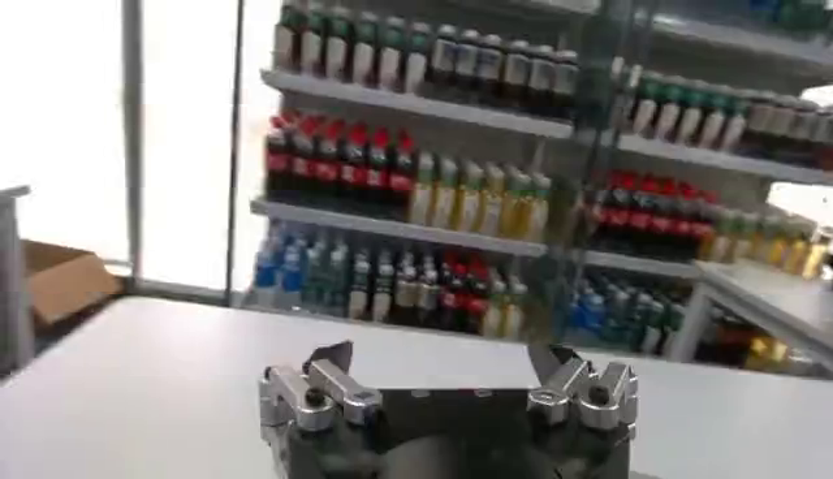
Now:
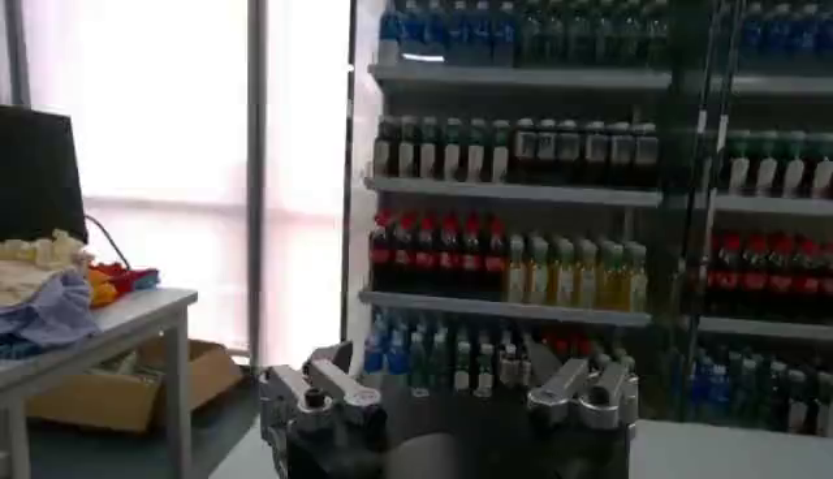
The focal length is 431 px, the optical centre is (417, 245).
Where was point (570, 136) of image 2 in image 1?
[492, 52]
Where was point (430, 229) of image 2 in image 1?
[334, 139]
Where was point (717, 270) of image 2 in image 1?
[610, 207]
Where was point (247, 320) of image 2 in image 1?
[128, 225]
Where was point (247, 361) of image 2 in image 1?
[127, 272]
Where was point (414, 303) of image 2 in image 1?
[312, 218]
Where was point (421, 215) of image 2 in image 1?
[325, 122]
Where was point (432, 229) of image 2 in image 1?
[337, 139]
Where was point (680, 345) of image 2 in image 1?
[567, 276]
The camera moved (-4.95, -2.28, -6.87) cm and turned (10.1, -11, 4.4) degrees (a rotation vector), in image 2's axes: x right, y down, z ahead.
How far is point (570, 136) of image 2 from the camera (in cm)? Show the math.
Match in image 1: (492, 52)
Lens distortion: small
Without the rotation = (492, 52) rotated by (-10.1, 11, -4.4) degrees = (561, 122)
Disparity in y = 122 - 136 = -14 px
Pixels from centre = 122 - 245 = -123 px
Depth = (focal length * move down - pixels from centre * move ahead) / disparity = (431 * (-2.28) - (-123) * (-6.87)) / (-14) = (-982.68 - 845.01) / (-14) = -1827.69 / (-14) = 130.5 cm
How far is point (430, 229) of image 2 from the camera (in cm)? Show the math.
Match in image 1: (334, 139)
Lens distortion: small
Without the rotation = (334, 139) rotated by (-10.1, 11, -4.4) degrees = (414, 222)
Disparity in x = 414 - 430 = -16 px
Pixels from centre = 414 - 417 = -3 px
Depth = (focal length * move right - pixels from centre * move ahead) / disparity = (431 * (-4.95) - (-3) * (-6.87)) / (-16) = (-2133.45 - 20.61) / (-16) = -2154.06 / (-16) = 134.6 cm
